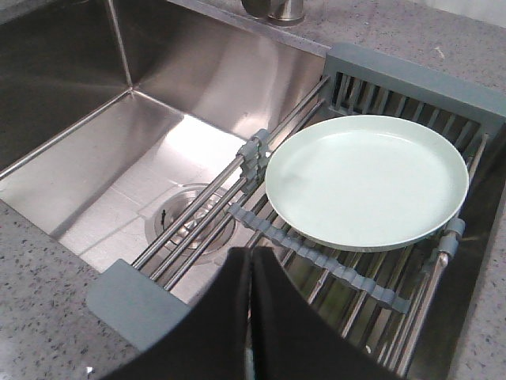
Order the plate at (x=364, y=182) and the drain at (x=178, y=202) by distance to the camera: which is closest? plate
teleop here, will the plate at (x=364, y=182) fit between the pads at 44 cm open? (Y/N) Y
